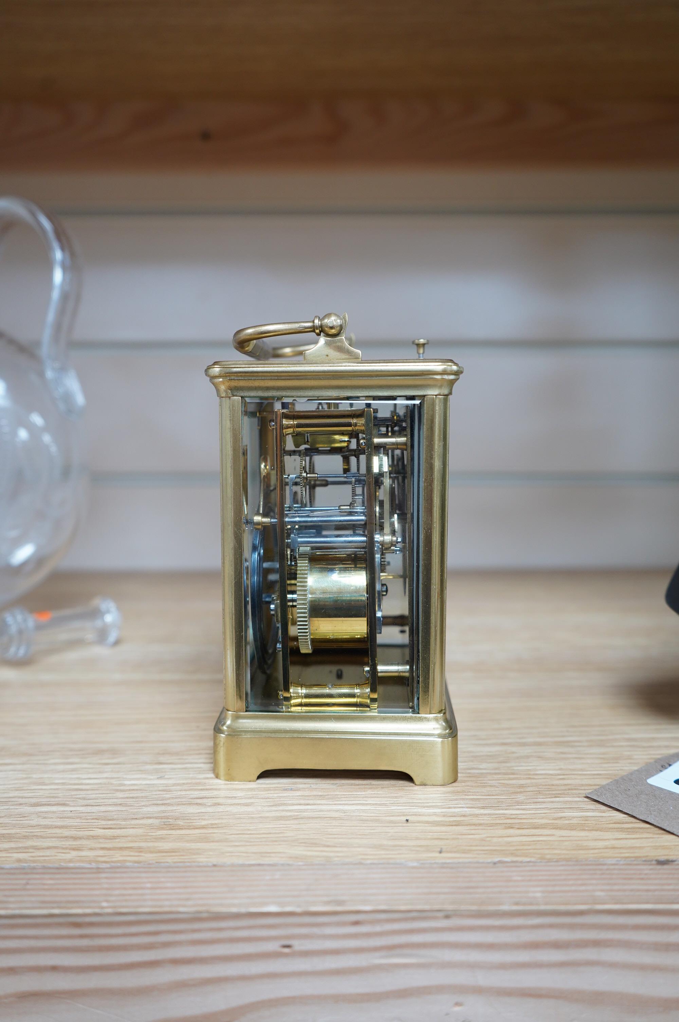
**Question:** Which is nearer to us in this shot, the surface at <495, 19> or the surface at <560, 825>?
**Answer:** surface at <560, 825>

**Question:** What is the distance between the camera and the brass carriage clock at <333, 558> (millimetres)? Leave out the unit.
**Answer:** 326

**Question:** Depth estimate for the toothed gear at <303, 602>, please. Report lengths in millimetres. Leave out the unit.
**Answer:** 323

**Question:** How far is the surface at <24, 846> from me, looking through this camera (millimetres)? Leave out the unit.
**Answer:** 288

